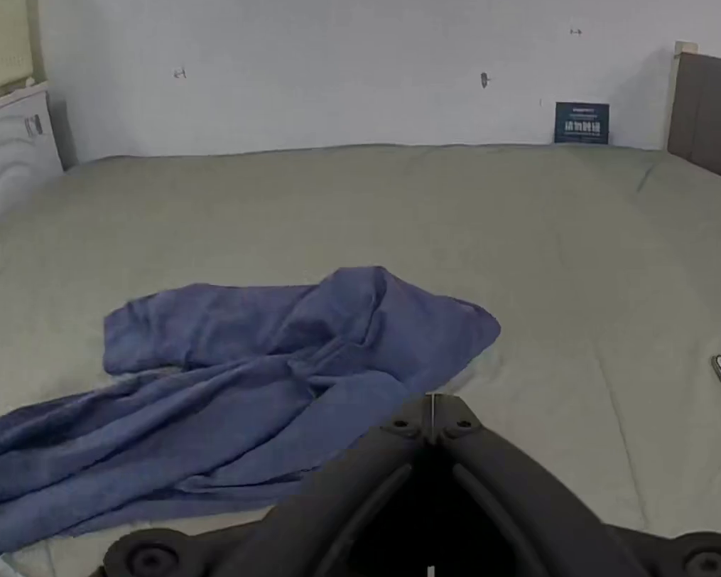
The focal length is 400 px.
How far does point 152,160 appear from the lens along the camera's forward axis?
3.905 ft

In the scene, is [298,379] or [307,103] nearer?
[298,379]

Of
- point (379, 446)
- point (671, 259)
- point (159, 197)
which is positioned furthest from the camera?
point (159, 197)

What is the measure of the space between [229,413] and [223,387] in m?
0.028

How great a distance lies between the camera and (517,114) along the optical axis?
1031mm

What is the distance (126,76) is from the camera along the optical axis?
1.156 m

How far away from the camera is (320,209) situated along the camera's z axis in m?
0.743

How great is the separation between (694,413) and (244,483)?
40.8cm

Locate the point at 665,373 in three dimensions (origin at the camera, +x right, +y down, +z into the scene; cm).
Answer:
(30.7, 10.2, 33.3)

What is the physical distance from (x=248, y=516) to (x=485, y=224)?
21.09 inches

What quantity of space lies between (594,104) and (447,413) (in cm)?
122.6

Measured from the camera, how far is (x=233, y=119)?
1186 millimetres

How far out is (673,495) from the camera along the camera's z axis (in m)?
0.237

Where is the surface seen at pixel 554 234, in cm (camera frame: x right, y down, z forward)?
(30.4, -8.1, 58.2)

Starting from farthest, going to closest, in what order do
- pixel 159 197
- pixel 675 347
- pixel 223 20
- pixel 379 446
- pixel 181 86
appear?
pixel 181 86
pixel 223 20
pixel 159 197
pixel 675 347
pixel 379 446

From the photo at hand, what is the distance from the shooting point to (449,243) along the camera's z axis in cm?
59.4

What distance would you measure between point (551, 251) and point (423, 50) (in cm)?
75.9

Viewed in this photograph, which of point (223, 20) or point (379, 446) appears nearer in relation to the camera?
point (379, 446)

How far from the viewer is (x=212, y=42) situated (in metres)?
1.055

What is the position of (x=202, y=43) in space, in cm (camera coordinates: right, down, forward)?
(-53.4, -73.0, 106.0)

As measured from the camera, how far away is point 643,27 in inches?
31.14

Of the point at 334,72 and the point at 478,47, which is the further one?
the point at 334,72

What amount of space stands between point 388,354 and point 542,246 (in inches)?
12.99
